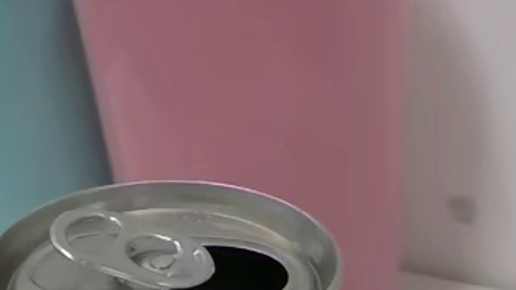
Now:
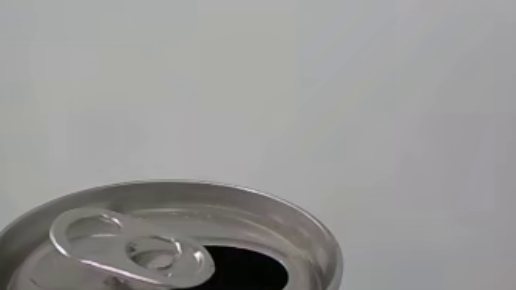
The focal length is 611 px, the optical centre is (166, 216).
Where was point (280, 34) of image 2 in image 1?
out of view
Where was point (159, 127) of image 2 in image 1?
out of view
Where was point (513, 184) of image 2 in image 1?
out of view
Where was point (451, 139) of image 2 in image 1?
out of view
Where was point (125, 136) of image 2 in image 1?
out of view
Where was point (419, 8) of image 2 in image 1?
out of view
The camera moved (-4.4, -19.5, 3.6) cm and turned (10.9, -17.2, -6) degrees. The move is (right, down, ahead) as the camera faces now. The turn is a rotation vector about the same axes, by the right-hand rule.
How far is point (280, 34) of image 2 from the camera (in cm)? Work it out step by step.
In image 1: out of view, so can't triangulate
Estimated depth ≈ 43.1 cm
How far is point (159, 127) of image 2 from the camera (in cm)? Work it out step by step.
In image 1: out of view, so can't triangulate
Estimated depth ≈ 58.0 cm
